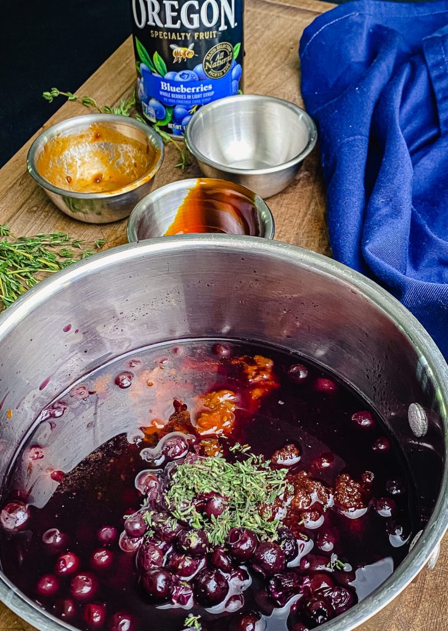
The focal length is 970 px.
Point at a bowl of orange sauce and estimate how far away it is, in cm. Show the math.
Position in the image: (201, 211)
Edges: (131, 214), (268, 208)
Size in pixels = √((268 - 131)² + (214 - 208)²) = 137 px
Physical size ≈ 7.4 cm
Distance = focal length · physical size / size in pixels = 970 · 7.4 / 137 = 52.4 cm
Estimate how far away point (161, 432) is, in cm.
45.2
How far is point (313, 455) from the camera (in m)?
0.442
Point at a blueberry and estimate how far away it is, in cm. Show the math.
Position in the image: (211, 587)
Edges: (207, 606), (214, 570)
Size in pixels = √((214 - 207)² + (606 - 570)²) = 37 px
Physical size ≈ 1.5 cm
Distance = focal length · physical size / size in pixels = 970 · 1.5 / 37 = 39.3 cm
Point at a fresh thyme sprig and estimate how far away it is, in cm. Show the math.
Position in the image: (122, 111)
Edges: (52, 87), (188, 153)
Size in pixels = √((188 - 52)² + (153 - 87)²) = 151 px
Physical size ≈ 9.4 cm
Distance = focal length · physical size / size in pixels = 970 · 9.4 / 151 = 60.4 cm
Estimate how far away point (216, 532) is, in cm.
40.8
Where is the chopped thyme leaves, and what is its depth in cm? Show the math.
Position in the image: (235, 493)
Edges: (166, 492), (279, 496)
Size in pixels = √((279 - 166)² + (496 - 492)²) = 113 px
Physical size ≈ 4.9 cm
Distance = focal length · physical size / size in pixels = 970 · 4.9 / 113 = 42.1 cm
